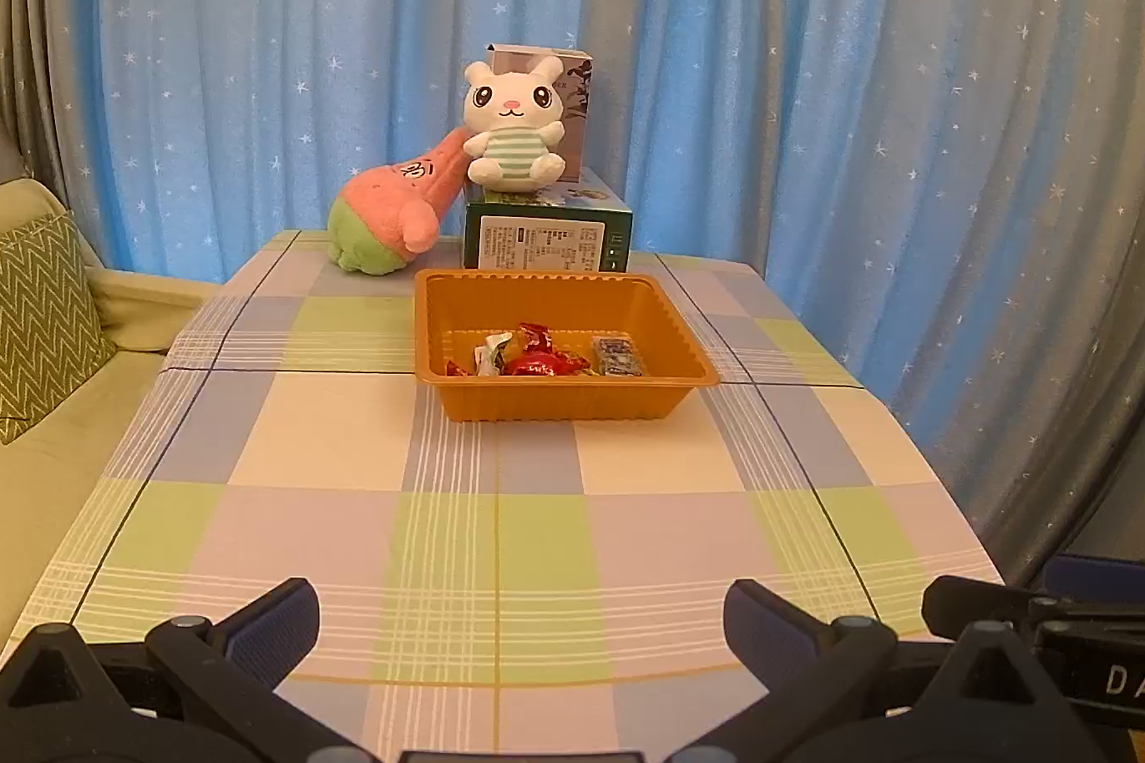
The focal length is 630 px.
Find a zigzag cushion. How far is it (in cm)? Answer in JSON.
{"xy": [13, 323], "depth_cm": 91.6}
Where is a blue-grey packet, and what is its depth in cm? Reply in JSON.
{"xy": [619, 356], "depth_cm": 63.8}
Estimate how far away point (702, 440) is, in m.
0.580
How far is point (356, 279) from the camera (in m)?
0.793
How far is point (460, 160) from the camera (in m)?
0.802
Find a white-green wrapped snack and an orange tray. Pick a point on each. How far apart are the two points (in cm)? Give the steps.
White-green wrapped snack: at (489, 352), depth: about 61.4 cm
Orange tray: at (564, 406), depth: about 56.3 cm
Difference in the image plane: about 9.0 cm
Depth difference = 61.4 - 56.3 = 5.1 cm
Total distance = sqrt(difference in the image plane^2 + depth difference^2) = sqrt(9.0^2 + 5.1^2) = 10.3 cm
